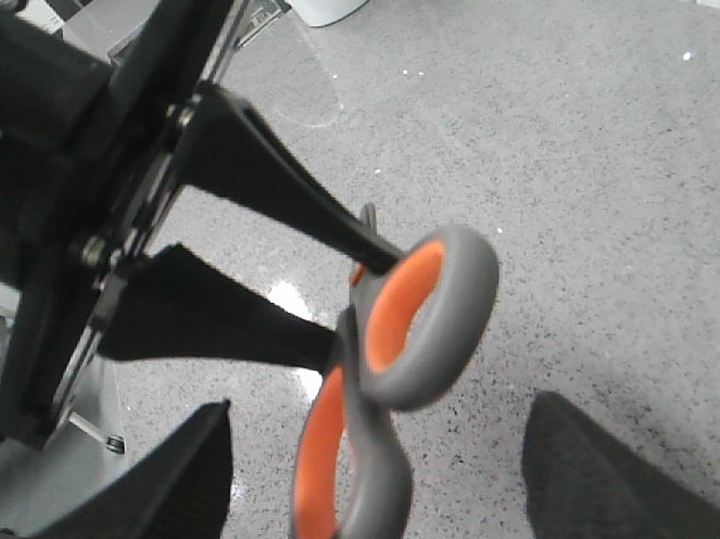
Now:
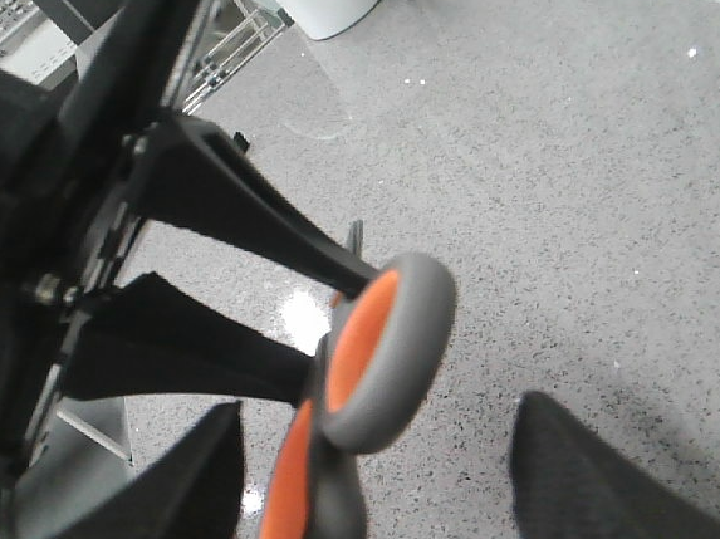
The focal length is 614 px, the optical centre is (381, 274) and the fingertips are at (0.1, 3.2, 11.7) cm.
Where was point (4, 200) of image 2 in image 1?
[59, 161]
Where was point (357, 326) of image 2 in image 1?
[392, 295]
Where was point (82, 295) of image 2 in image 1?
[123, 258]
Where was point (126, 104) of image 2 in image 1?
[170, 76]
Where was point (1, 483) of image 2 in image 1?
[30, 441]
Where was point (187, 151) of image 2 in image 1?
[232, 123]
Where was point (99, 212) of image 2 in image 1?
[144, 180]
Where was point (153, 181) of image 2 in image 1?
[196, 151]
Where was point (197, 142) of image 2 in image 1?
[240, 115]
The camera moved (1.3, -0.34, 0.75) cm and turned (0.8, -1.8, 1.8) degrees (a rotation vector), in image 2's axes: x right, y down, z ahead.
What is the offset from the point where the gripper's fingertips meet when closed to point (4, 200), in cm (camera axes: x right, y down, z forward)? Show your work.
In image 1: (59, 161)
Lens distortion: small
Corrected for the turn = (59, 161) rotated by (-0.8, 1.8, -1.8) degrees = (81, 181)
Disparity in x = 81 − 4 = 77 px
Pixels from centre = 81 − 381 = -300 px
Depth = (focal length × move right − pixels from centre × move ahead) / disparity = (614 × 1.3 − (-300) × 0.75) / 77 = (798.2 − (-225)) / 77 = 1023.2 / 77 = 13.3 cm
Right of the camera = (x − centre x) × depth / focal length = (4 − 381) × 13.3 / 614 = -8.2 cm
Down from the camera = (y − centre y) × depth / focal length = (200 − 274) × 13.3 / 614 = -1.6 cm
From the fingertips = (right, down, depth) − fingertips = (-8.2, -1.6, 13.3) − (0.1, 3.2, 11.7) = (-8.3, -4.8, 1.6) cm
Between the fingers? no
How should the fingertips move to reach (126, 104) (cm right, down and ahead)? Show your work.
In image 1: (170, 76)
Lens distortion: small
Corrected for the turn = (170, 76) rotated by (-0.8, 1.8, -1.8) degrees = (186, 94)
Disparity in x = 186 − 126 = 60 px
Pixels from centre = 186 − 381 = -195 px
Depth = (focal length × move right − pixels from centre × move ahead) / disparity = (614 × 1.3 − (-195) × 0.75) / 60 = (798.2 − (-146.25)) / 60 = 944.45 / 60 = 15.7 cm
Right of the camera = (x − centre x) × depth / focal length = (126 − 381) × 15.7 / 614 = -6.5 cm
Down from the camera = (y − centre y) × depth / focal length = (104 − 274) × 15.7 / 614 = -4.3 cm
From the fingertips = (right, down, depth) − fingertips = (-6.5, -4.3, 15.7) − (0.1, 3.2, 11.7) = (-6.6, -7.5, 4.0) cm
Between the fingers? no
